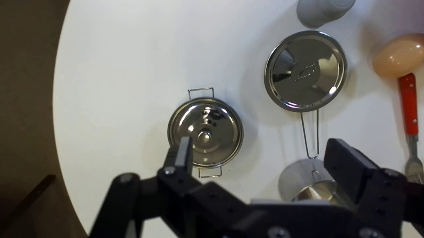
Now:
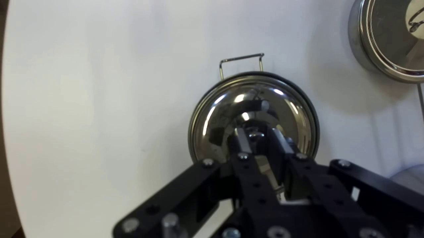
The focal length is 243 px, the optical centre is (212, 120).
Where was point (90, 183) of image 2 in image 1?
[105, 153]
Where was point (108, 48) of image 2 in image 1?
[118, 73]
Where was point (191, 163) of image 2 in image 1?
[167, 146]
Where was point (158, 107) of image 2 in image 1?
[148, 111]
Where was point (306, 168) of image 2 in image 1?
on the gripper
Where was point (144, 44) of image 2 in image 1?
[140, 72]
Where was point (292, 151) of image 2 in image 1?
on the gripper
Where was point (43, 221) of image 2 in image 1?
[76, 173]
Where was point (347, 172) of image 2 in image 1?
on the gripper
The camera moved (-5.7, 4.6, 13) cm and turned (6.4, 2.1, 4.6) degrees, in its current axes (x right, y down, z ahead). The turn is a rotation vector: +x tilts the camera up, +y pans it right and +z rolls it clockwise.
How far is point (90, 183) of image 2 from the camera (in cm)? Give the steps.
In image 1: (105, 153)
Lens distortion: small
Corrected for the turn = (105, 153) rotated by (-6.4, -2.1, -4.6) degrees = (96, 191)
Parallax in y = 191 - 183 = 8 px, too small to triangulate
Depth by eye ≈ 23.2 cm
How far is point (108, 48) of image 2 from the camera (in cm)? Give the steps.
In image 1: (118, 73)
Lens distortion: small
Corrected for the turn = (118, 73) rotated by (-6.4, -2.1, -4.6) degrees = (107, 108)
Parallax in y = 108 - 48 = 60 px
Pixels from centre = 108 - 120 = -12 px
Depth = (focal length × move down - pixels from centre × move ahead) / parallax = (243 × 4.6 - (-12) × 13) / 60 = (1117.8 - (-156)) / 60 = 1273.8 / 60 = 21.2 cm
